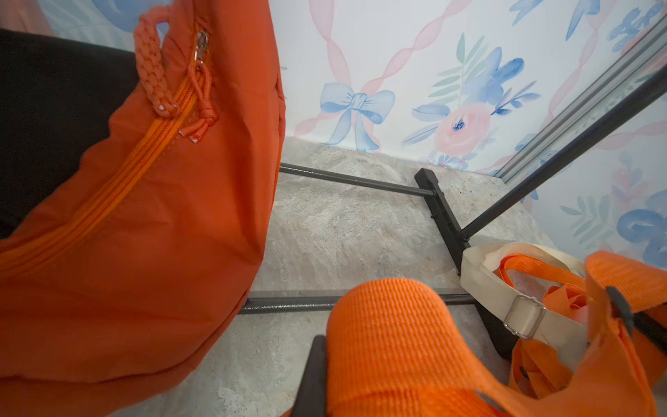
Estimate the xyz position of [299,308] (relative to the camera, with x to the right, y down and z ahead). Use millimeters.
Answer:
(-29, 92, 238)

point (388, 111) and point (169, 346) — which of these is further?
point (388, 111)

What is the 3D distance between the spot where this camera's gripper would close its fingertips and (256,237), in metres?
0.127

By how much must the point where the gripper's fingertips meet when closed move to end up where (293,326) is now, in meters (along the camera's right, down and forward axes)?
(-0.035, 0.055, 0.136)

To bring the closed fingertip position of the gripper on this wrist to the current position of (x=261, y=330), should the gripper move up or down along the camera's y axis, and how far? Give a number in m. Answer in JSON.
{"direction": "down", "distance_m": 0.054}

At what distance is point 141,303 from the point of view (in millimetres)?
127

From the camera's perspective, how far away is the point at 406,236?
14.49 inches

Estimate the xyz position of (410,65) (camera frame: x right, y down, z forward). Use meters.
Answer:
(0.138, -0.233, 0.394)

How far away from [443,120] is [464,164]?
17.4cm

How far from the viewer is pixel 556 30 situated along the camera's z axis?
400mm

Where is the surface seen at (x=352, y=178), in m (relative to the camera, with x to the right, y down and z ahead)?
(0.040, -0.053, 0.387)

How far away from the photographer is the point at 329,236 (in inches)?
12.37

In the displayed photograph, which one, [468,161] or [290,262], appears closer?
[290,262]

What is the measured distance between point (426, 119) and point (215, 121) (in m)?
0.433

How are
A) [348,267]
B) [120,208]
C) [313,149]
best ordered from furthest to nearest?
[313,149] > [348,267] > [120,208]

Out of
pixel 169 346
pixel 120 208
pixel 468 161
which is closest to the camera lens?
pixel 169 346

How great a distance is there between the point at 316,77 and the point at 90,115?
302 millimetres

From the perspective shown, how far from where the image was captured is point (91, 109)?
0.480 feet

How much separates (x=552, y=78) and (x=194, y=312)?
0.702 metres

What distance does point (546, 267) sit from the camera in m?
0.388

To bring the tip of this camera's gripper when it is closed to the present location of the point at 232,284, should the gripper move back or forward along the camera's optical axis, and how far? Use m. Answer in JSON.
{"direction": "forward", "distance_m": 0.079}

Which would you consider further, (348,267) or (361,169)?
(361,169)

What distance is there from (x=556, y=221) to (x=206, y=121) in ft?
2.520

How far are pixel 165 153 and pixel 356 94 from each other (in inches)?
13.11

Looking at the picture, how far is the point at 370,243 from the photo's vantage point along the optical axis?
1.090ft

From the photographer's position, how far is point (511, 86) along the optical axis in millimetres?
466

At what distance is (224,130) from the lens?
0.585 ft
